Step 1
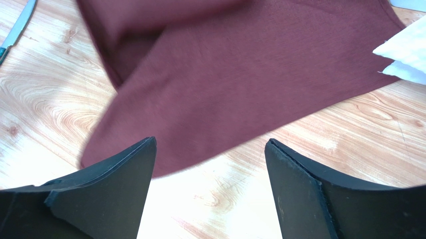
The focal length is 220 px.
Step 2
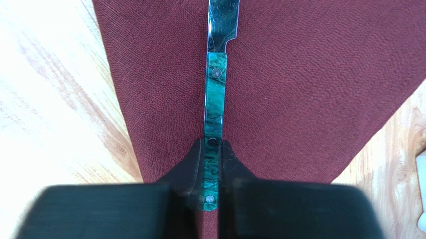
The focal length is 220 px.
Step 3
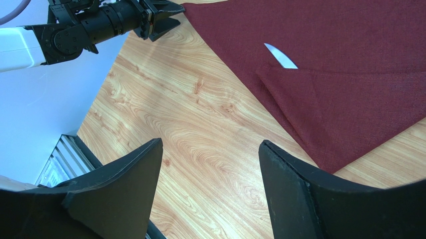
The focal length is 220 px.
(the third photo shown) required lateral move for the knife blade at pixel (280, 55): right
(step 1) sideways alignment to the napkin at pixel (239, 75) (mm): right: 42
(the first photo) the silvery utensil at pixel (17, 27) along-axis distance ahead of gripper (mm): 267
